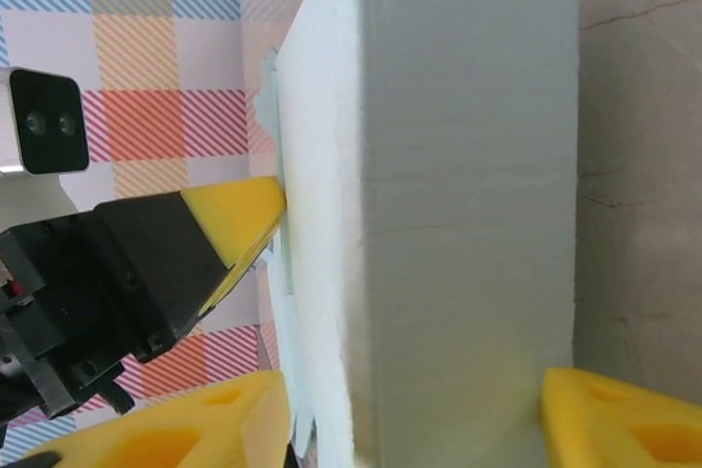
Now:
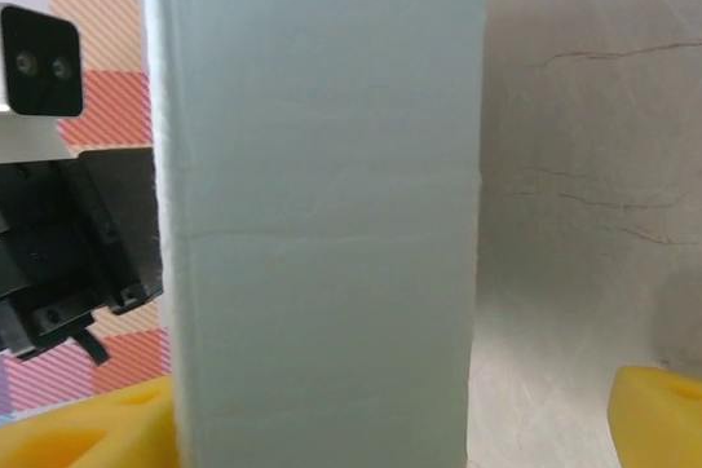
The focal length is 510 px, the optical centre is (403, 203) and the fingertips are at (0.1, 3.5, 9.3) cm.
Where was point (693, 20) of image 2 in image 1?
out of view
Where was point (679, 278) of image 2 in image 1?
[629, 238]
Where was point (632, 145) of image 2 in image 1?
[585, 116]
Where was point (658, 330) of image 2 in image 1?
[615, 289]
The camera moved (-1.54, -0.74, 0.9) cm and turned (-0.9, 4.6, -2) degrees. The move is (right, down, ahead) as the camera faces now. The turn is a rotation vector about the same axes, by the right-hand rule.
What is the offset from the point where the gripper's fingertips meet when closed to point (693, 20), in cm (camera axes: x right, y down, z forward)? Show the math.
In image 1: out of view, so can't triangulate
Depth ≈ 8.9 cm
Right of the camera = (x - centre x) · depth / focal length = (693 - 403) · 8.9 / 510 = 5.1 cm
Down from the camera = (y - centre y) · depth / focal length = (20 - 203) · 8.9 / 510 = -3.2 cm
From the fingertips = (right, down, depth) - fingertips = (5.1, -3.2, 8.9) - (0.1, 3.5, 9.3) = (5.0, -6.7, -0.4) cm
Between the fingers? no
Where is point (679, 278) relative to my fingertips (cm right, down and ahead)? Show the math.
In image 1: (629, 238)
Lens distortion: small
With the camera's turn undone = (629, 238) rotated by (0.9, -4.6, 2) degrees = (580, 236)
Disparity in x = 580 - 679 = -99 px
Pixels from centre = 580 - 403 = 177 px
Depth = (focal length · move right - pixels from centre · move ahead) / disparity = (510 · (-1.54) - 177 · 0.9) / (-99) = (-785.4 - 159.3) / (-99) = -944.7 / (-99) = 9.5 cm
Right of the camera = (x - centre x) · depth / focal length = (679 - 403) · 9.5 / 510 = 5.1 cm
Down from the camera = (y - centre y) · depth / focal length = (278 - 203) · 9.5 / 510 = 1.4 cm
From the fingertips = (right, down, depth) - fingertips = (5.1, 1.4, 9.5) - (0.1, 3.5, 9.3) = (5.0, -2.1, 0.2) cm
Between the fingers? no
